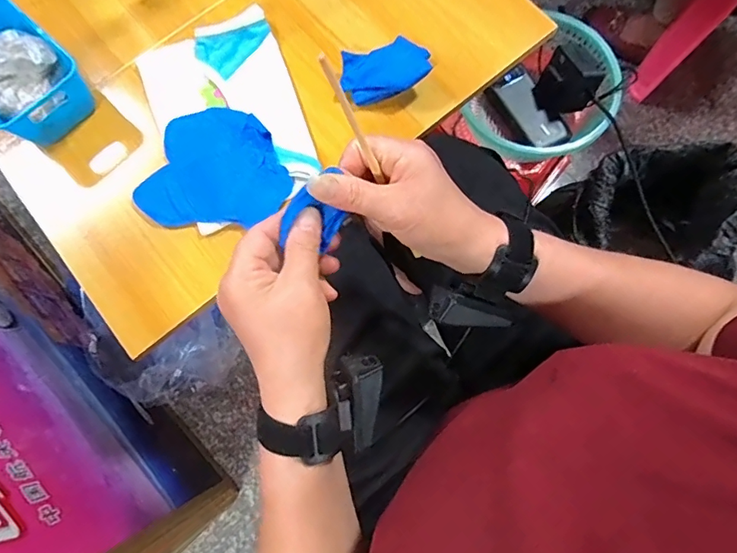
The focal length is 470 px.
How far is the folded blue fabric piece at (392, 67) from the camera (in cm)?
53.2
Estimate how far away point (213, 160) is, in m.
0.506
